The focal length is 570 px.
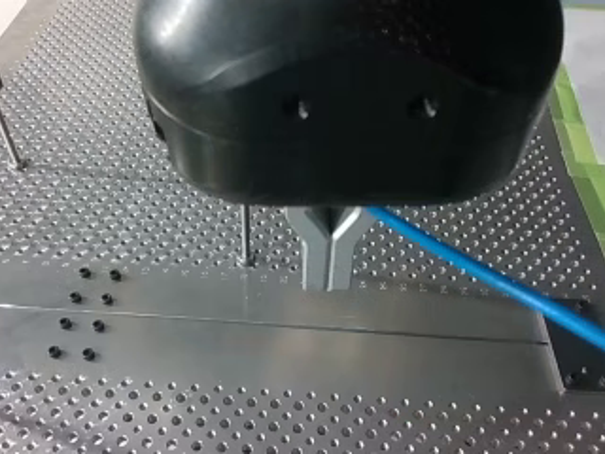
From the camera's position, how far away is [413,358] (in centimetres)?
51.8

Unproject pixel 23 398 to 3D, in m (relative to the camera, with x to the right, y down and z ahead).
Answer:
(-0.235, 0.144, 0.474)

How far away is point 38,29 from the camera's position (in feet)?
2.894

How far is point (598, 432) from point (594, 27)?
744 mm

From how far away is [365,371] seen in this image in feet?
1.666

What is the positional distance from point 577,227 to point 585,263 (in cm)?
5.3

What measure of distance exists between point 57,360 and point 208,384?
0.136 meters

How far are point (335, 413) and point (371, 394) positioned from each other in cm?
3.6

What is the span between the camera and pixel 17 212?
619 millimetres

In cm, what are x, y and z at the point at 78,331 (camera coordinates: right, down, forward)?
(-20.6, 9.7, 52.1)

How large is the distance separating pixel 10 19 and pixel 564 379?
0.966m

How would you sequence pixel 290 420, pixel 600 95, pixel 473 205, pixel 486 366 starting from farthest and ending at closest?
pixel 600 95 > pixel 473 205 > pixel 486 366 > pixel 290 420

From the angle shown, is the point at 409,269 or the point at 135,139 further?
the point at 135,139

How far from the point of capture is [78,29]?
0.887 metres

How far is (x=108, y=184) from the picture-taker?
0.658m

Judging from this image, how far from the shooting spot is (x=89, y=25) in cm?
89.8

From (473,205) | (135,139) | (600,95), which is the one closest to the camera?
(473,205)

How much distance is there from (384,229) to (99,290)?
0.996 ft

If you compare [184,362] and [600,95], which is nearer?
[184,362]

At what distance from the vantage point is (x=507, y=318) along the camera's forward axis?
555mm

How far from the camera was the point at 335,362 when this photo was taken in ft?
1.684

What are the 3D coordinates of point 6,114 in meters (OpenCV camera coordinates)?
(-0.382, -0.145, 0.737)

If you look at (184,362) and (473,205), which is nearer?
(184,362)
